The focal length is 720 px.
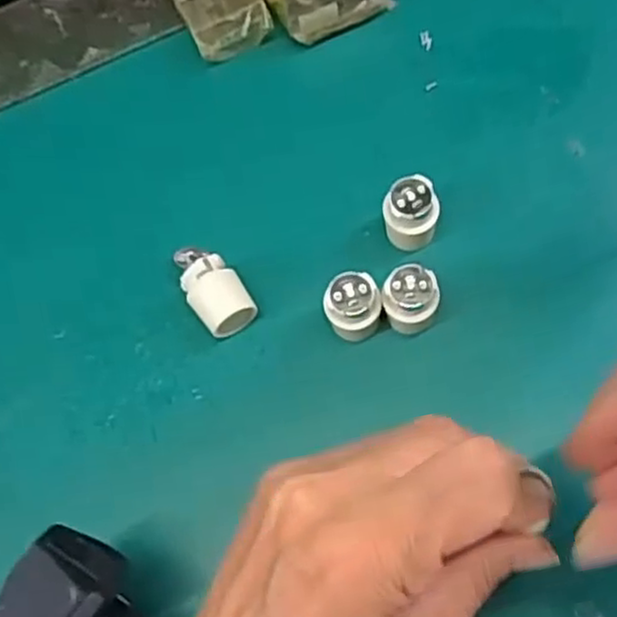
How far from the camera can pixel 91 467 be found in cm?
28.4

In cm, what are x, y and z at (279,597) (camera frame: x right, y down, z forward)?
(-0.8, 7.4, 17.9)

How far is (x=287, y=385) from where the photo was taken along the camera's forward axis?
0.288m

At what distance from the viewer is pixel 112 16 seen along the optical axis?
355mm

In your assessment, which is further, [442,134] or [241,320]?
[442,134]

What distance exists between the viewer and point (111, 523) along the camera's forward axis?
0.915 ft

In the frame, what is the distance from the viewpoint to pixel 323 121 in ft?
1.062

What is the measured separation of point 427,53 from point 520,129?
5.4 centimetres

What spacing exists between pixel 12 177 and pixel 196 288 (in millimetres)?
103

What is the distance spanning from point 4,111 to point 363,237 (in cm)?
16.6

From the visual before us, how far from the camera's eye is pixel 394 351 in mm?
290

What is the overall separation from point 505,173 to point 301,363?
118 millimetres

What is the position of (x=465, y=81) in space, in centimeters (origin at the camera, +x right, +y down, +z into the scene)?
(6.9, -9.8, 32.4)

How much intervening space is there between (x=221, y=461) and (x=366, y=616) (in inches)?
4.81

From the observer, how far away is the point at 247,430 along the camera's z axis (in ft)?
0.933

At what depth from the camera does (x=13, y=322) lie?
1.004ft

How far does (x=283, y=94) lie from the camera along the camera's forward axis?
0.331 meters

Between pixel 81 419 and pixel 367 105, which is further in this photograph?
pixel 367 105

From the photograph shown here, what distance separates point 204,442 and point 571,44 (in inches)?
9.08

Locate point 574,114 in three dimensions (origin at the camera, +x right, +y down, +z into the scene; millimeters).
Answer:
(114, -82, 310)

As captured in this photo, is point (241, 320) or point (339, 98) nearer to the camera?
point (241, 320)
